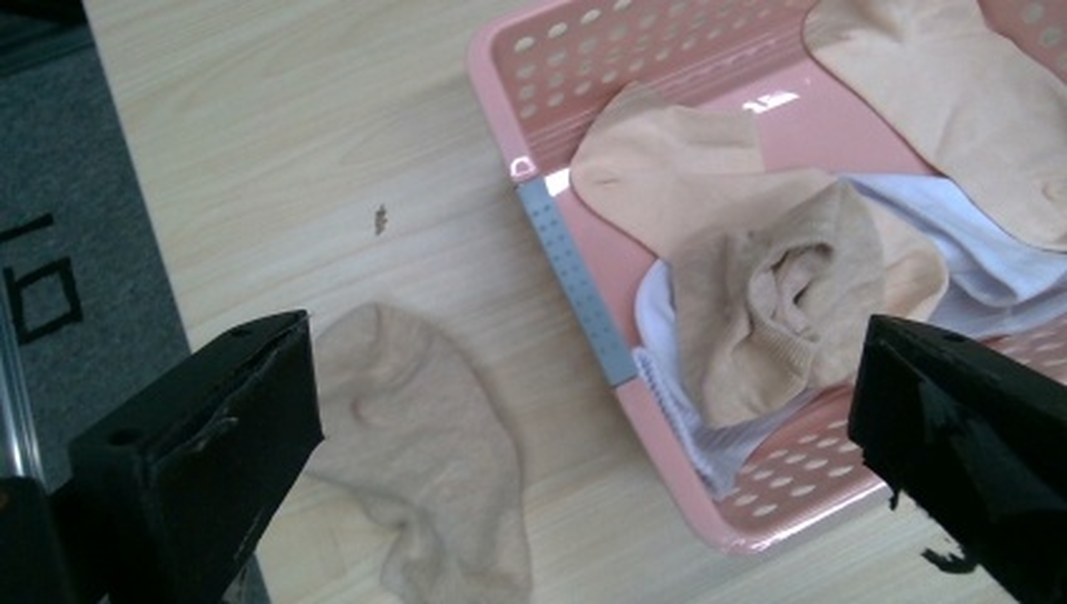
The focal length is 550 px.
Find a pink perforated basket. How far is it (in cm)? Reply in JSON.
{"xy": [715, 51], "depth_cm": 28.9}
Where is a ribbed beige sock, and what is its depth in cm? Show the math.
Location: (778, 288)
Endpoints: (680, 341), (881, 269)
Size in the image = sqrt((881 - 680)**2 + (341 - 269)**2) = 214 px
Actual size ~ 9.0 cm
Distance = focal length * actual size / size in the image = 550 * 9.0 / 214 = 23.1 cm
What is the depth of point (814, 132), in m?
0.287
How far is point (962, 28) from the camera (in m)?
0.293
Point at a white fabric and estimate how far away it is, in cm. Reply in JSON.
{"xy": [1005, 295], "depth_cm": 23.4}
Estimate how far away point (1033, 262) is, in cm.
24.2
